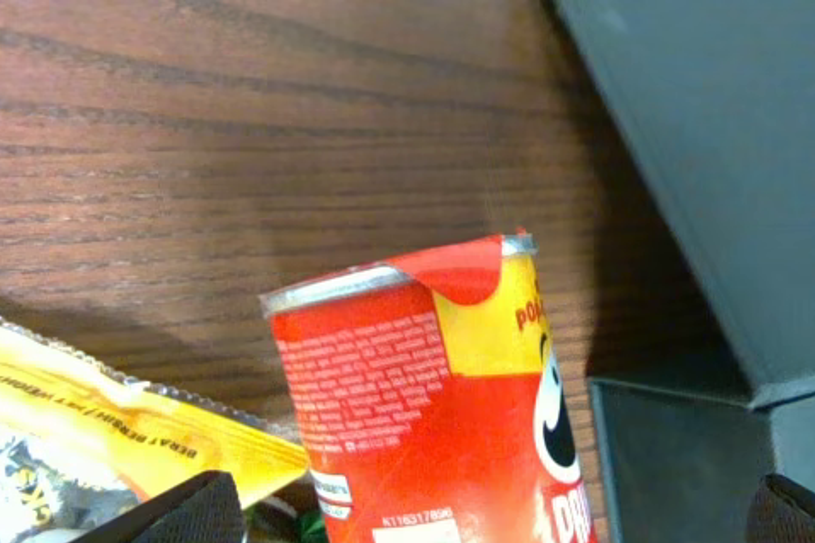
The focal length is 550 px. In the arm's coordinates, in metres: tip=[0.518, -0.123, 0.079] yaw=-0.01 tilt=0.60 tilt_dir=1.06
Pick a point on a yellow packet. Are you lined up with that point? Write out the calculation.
Yellow packet: pixel (26, 390)
Spot straight below the gripper: (456, 478)
Error right in the image: about -0.092 m
Error up in the image: about 0.015 m
Image right, in the arm's axes = (cos(yaw), sin(yaw)) = (cos(-0.01), sin(-0.01)) = (1.000, -0.010)
Image up, in the arm's axes = (-sin(yaw), cos(yaw)) = (0.010, 1.000)
Move = error right * image right + error up * image up = -0.092 * (1.000, -0.010) + 0.015 * (0.010, 1.000) = (-0.092, 0.016) m
New position = tip + move = (0.518, -0.123) + (-0.092, 0.016) = (0.426, -0.107) m
Length of the move = sqrt((-0.092)^2 + 0.016^2) = 0.093 m
Lined up (within 0.02 m)? 0.093 >= 0.02, so no
